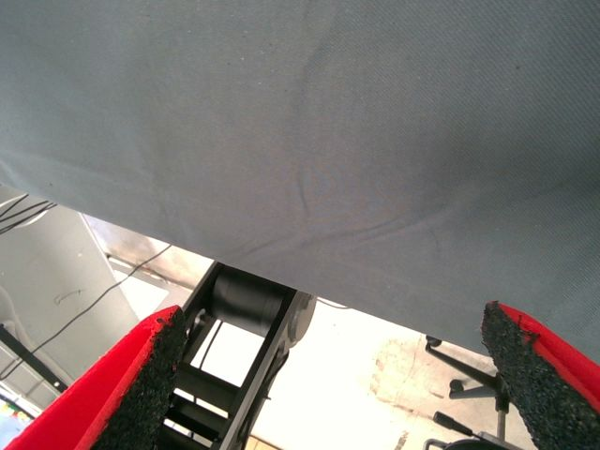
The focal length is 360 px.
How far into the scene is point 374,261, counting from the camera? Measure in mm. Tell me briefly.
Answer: Estimated at 229 mm.
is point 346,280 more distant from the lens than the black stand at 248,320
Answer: no
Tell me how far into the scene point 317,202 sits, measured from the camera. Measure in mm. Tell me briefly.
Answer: 217 mm.
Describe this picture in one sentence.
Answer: A large grey fabric surface fills the upper part of the view, with a black metal frame, a pale floor and part of a wheeled chair base below it, and red and black gripper fingers at the lower edges.
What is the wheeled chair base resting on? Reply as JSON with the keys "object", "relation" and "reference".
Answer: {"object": "wheeled chair base", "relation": "on", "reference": "floor"}
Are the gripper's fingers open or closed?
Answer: Open, spread apart
